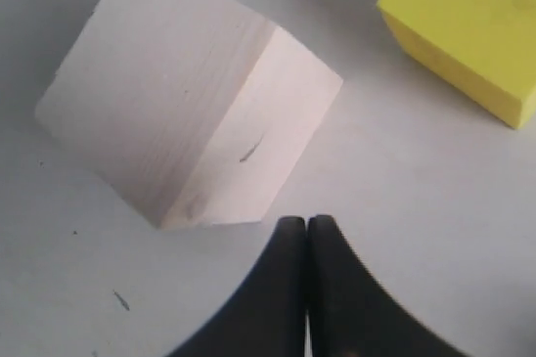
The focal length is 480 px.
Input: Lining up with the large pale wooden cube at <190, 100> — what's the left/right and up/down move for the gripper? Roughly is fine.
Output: 4cm to the left and 2cm up to line up with the large pale wooden cube at <190, 100>.
